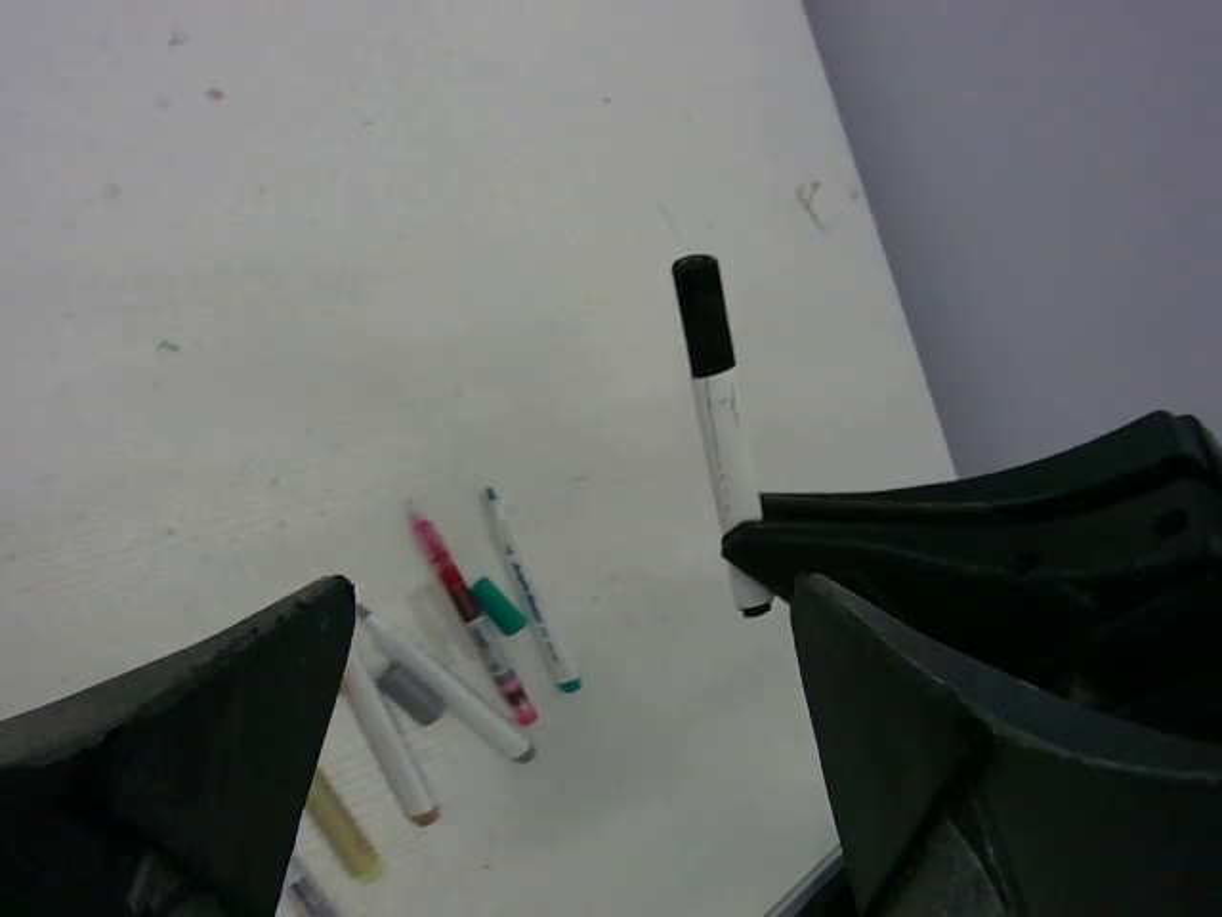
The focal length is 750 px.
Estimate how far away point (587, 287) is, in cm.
44.9
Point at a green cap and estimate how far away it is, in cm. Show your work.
Position in the image: (503, 612)
Endpoints: (475, 583), (519, 630)
Apparent span = sqrt((519 - 475)^2 + (630 - 583)^2) = 64 px
Physical span: about 3.2 cm
Distance = focal length * physical span / apparent span = 750 * 3.2 / 64 = 37.5 cm
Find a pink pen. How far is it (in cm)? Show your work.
Position in the image: (426, 533)
Endpoints: (410, 504), (529, 722)
Apparent span = sqrt((529 - 410)^2 + (722 - 504)^2) = 248 px
Physical span: about 12.0 cm
Distance = focal length * physical span / apparent span = 750 * 12.0 / 248 = 36.3 cm
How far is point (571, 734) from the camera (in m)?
0.379
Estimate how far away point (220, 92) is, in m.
0.340
